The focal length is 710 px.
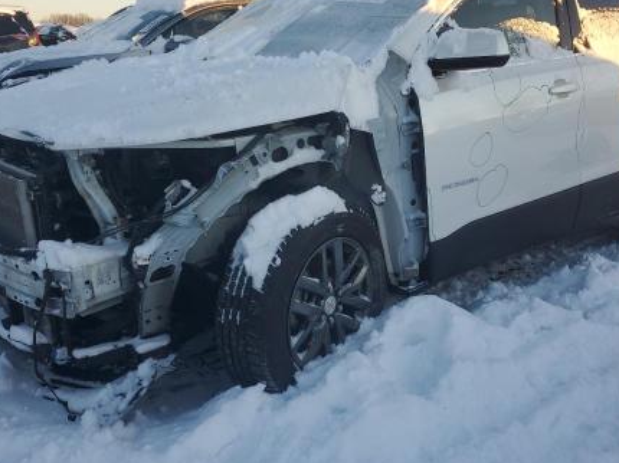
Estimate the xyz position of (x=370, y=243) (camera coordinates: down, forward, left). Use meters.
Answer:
(0.05, 3.07, -0.26)

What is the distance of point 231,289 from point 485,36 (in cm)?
150

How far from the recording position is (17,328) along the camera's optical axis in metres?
2.89

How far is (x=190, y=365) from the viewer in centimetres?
333

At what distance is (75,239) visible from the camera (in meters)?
2.93

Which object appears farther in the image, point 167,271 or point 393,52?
point 393,52

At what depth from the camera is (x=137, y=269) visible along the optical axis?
2.58 m

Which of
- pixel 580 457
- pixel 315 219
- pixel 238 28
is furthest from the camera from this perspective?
pixel 238 28

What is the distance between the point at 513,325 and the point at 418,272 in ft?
1.62

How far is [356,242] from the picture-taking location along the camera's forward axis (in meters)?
3.03

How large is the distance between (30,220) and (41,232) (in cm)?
6

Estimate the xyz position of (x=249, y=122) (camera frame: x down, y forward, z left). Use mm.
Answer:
(-401, 2639, 220)

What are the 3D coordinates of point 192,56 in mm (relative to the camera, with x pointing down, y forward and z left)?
(-957, 3915, 640)

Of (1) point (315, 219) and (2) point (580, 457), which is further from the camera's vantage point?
(1) point (315, 219)

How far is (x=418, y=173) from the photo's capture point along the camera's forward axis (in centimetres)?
318

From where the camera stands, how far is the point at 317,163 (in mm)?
3043

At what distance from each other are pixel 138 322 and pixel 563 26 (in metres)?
2.66

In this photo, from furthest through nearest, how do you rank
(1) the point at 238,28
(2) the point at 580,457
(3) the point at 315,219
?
1. (1) the point at 238,28
2. (3) the point at 315,219
3. (2) the point at 580,457

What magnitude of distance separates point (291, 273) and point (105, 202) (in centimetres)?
74

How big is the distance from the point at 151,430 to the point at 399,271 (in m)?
1.27

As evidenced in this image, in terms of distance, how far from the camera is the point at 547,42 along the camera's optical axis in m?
3.63

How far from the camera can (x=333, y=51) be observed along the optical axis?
329 centimetres
